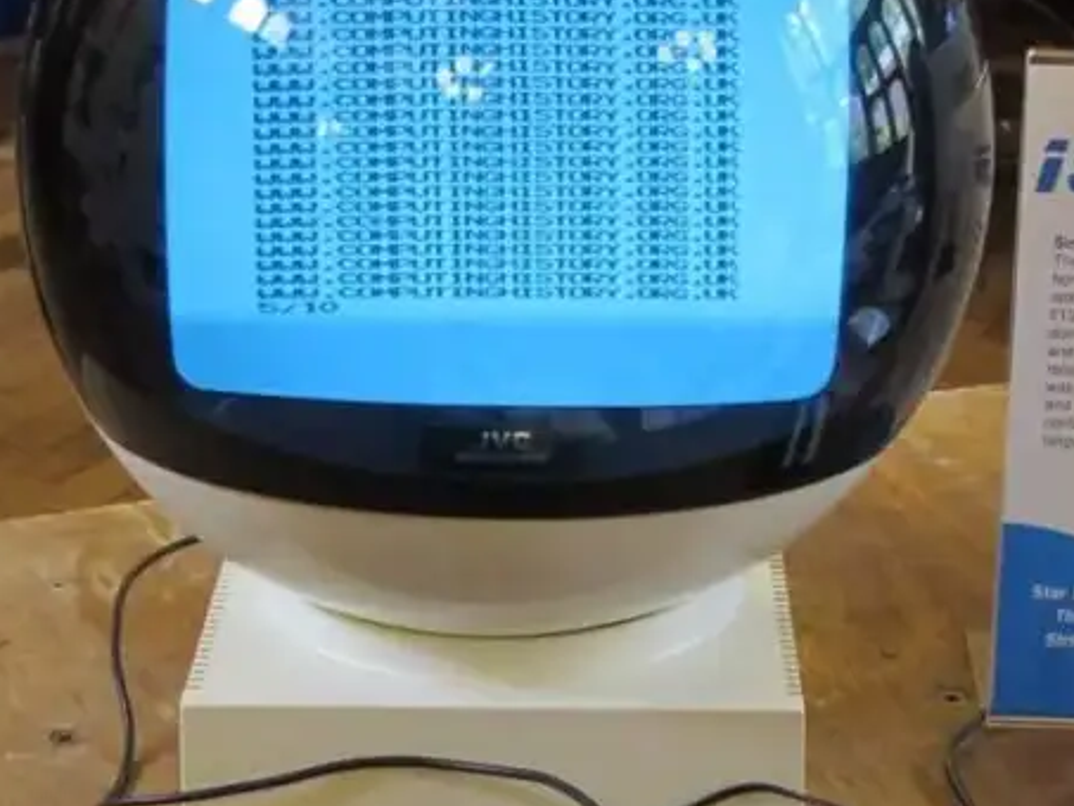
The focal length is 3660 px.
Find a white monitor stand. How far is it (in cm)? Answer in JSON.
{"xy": [501, 712], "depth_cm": 97.0}
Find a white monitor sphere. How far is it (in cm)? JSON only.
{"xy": [501, 143], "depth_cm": 89.6}
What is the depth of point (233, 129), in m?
0.90
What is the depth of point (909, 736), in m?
1.05
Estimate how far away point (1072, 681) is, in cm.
104.6
